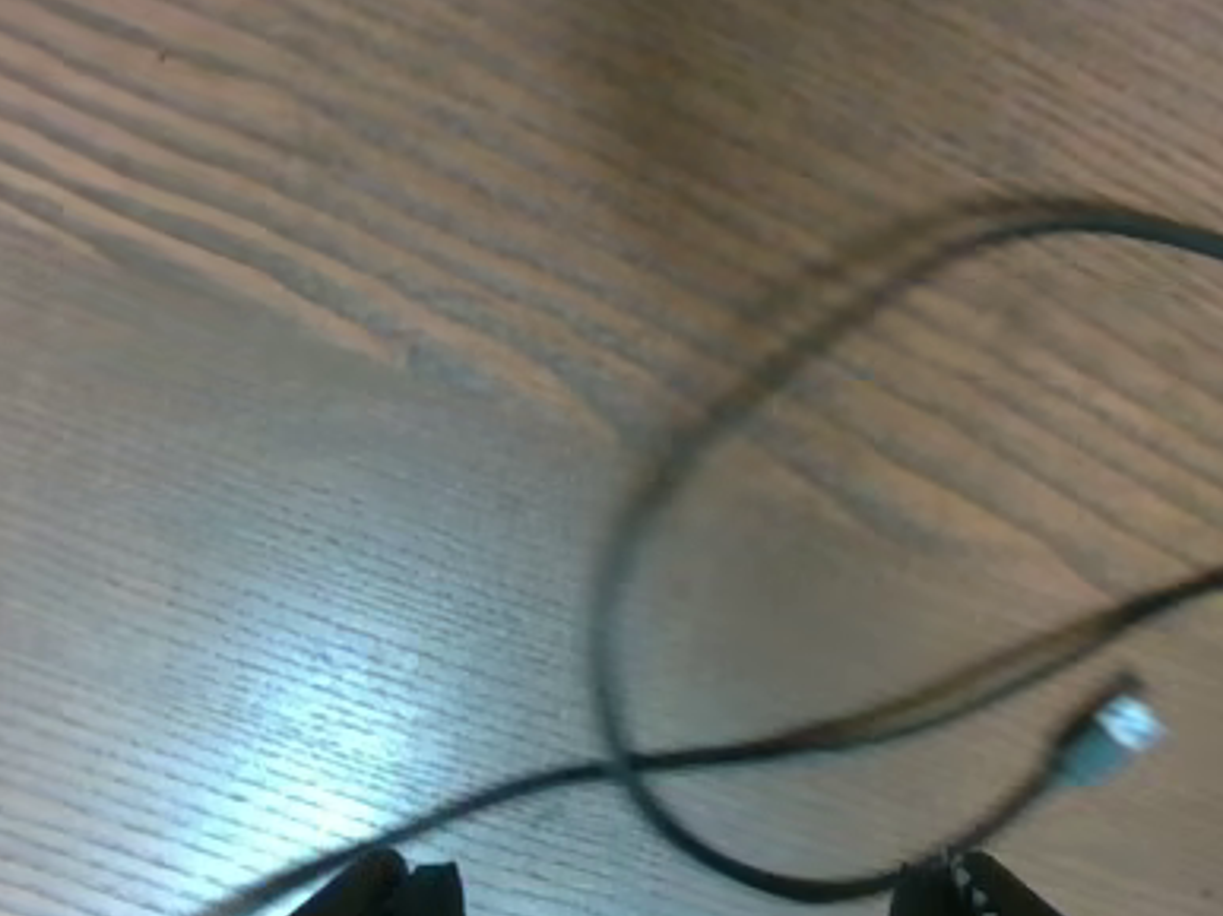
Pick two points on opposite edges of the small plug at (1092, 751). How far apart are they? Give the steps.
Real size ≈ 3.5 cm
Endpoints: (1060, 781), (1144, 704)
Apparent size = √((1144 - 1060)² + (781 - 704)²) = 114 px
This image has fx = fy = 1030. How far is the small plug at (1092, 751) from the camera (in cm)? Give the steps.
Depth = focal length · real size / apparent size = 1030 · 3.5 / 114 = 31.6 cm
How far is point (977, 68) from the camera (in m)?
0.279
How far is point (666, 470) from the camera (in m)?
0.286
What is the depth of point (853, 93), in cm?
27.6
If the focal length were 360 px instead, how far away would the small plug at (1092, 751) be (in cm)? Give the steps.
Depth = focal length · real size / apparent size = 360 · 3.5 / 114 = 11.1 cm
